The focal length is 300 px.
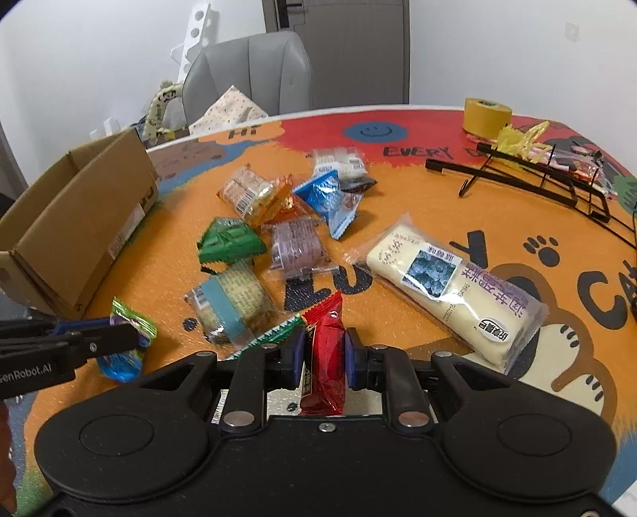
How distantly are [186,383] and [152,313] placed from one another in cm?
17.3

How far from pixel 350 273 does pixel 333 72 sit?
1.85 m

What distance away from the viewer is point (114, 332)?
0.14 metres

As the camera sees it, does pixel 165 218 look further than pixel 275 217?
Yes

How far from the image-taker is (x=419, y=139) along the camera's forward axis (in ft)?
1.26

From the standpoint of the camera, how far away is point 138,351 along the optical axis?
0.17m

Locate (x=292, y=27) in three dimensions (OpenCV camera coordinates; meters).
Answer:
(-0.209, -1.416, 1.363)

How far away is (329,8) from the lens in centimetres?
128.9

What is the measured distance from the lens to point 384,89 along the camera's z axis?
5.630 ft

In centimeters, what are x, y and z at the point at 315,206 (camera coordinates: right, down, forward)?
(-1.0, -4.9, 25.7)

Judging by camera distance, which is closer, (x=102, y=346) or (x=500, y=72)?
(x=102, y=346)

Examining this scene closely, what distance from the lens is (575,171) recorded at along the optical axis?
309 mm

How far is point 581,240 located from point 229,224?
34.2 centimetres

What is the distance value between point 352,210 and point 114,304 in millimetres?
203

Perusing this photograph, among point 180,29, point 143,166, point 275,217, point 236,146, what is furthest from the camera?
point 180,29

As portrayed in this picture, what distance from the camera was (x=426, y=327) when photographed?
18.5 cm

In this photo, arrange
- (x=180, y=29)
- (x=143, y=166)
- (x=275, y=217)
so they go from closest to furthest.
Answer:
(x=275, y=217), (x=143, y=166), (x=180, y=29)

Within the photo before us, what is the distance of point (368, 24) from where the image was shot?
1380mm

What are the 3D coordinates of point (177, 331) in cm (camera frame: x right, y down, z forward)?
(-11.1, 5.1, 19.7)

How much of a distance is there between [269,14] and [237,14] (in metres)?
0.19

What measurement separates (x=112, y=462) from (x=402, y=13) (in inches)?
82.87

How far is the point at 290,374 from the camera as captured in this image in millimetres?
93

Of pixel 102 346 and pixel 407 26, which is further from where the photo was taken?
pixel 407 26
